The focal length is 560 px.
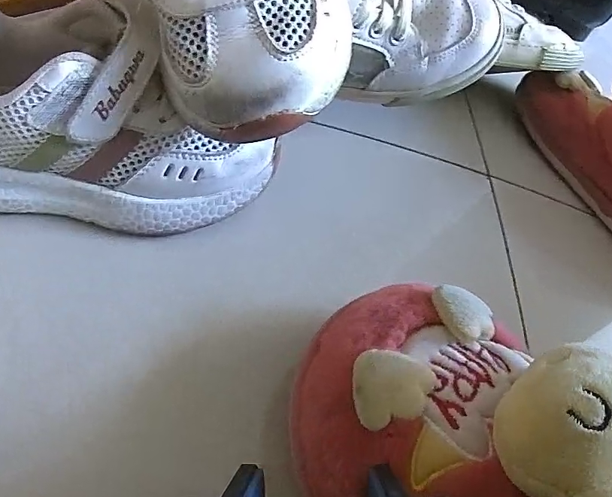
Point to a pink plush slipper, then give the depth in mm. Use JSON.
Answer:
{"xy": [343, 407], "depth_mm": 167}

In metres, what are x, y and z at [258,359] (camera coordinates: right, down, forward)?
(-0.019, 0.043, 0.219)

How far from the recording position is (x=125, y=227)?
0.22 m

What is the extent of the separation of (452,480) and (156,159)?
156mm

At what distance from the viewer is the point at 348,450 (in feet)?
0.52

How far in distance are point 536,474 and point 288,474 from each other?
96mm

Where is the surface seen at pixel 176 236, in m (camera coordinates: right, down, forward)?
(-0.056, -0.006, 0.238)

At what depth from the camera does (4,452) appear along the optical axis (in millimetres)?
165

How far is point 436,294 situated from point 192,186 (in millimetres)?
105

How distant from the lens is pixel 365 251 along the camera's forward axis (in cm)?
26.9

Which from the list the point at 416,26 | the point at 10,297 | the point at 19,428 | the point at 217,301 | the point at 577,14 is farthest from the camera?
the point at 577,14

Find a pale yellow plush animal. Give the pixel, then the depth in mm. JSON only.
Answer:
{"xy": [583, 430], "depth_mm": 131}

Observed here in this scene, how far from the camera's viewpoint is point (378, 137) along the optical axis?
0.32 m

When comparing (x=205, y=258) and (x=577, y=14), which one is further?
(x=577, y=14)

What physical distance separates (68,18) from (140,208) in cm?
9.0

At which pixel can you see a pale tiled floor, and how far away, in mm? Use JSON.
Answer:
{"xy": [140, 332], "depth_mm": 208}

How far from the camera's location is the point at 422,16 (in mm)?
270

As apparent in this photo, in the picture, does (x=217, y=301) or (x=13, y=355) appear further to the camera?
(x=217, y=301)

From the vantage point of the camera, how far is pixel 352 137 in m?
0.32

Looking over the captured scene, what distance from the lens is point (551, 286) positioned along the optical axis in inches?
12.03
